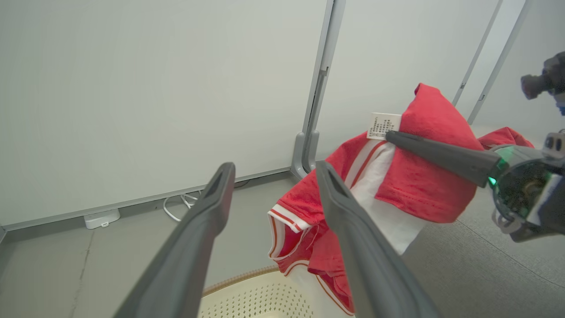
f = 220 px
1. How far into the scene is the spot at pixel column 478, row 66, counting from the camera? Roughly is fine.
119 centimeters
2. I'm wondering how far the spot at pixel column 191, row 126 is from the spot at pixel column 501, row 100. Roughly is fine.
156 centimeters
3. distance from camera to the spot at pixel column 401, row 44? Roughly is fine.
92 centimeters
4. which of the spot at pixel column 315, row 17 and the spot at pixel column 63, row 186 does the camera see from farther away
the spot at pixel column 315, row 17
5. which is nearer, the spot at pixel column 218, row 89 or the spot at pixel column 501, row 100
the spot at pixel column 218, row 89
6. Please report the distance between the lens and the spot at pixel column 191, row 126. Roughly is fine.
66 centimeters
7. If you measured straight from the spot at pixel column 401, row 44 to the spot at pixel column 315, row 17 with a ruler, what would you get? Roughly is fine.
47 centimeters
